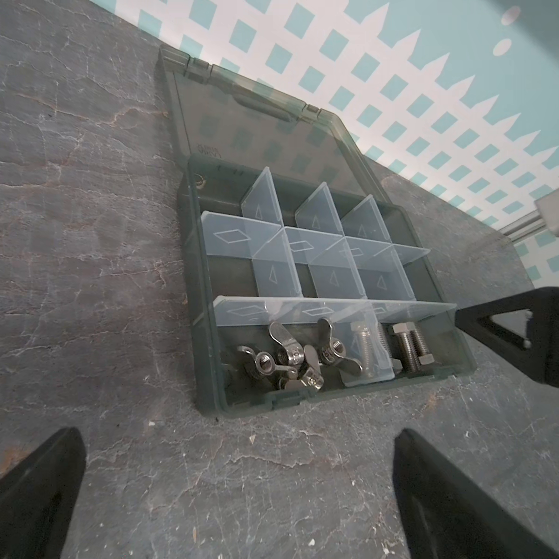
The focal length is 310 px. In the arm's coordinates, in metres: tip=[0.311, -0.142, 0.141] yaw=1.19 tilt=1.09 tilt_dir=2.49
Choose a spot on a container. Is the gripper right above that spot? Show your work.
Container: pixel (301, 247)
Where the gripper would land: (133, 465)
Gap right in the picture ~ 0.126 m
Gap up in the picture ~ 0.173 m
Picture right, in the arm's axes = (cos(yaw), sin(yaw)) = (cos(1.19), sin(1.19)) = (0.372, 0.928)
Picture up, in the arm's axes = (-sin(yaw), cos(yaw)) = (-0.928, 0.372)
Move = gap right * picture right + gap up * picture up = 0.126 * (0.372, 0.928) + 0.173 * (-0.928, 0.372) = (-0.114, 0.181) m
Goal = tip + move = (0.311, -0.142) + (-0.114, 0.181) = (0.197, 0.039) m
Length of the move = sqrt((-0.114)**2 + 0.181**2) = 0.214 m
Lined up (within 0.02 m)? 0.214 >= 0.02, so no
